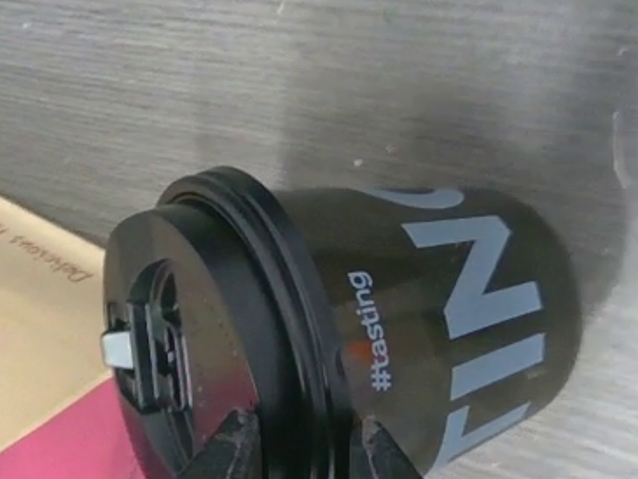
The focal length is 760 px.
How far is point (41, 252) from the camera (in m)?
0.29
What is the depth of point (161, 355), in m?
0.17
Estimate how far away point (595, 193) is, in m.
0.21
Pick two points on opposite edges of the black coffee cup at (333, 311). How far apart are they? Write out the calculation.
Actual size ≈ 12.1 cm
Endpoints: (133, 442), (510, 197)
Size in the image = √((510 − 133)² + (442 − 197)²) = 450 px
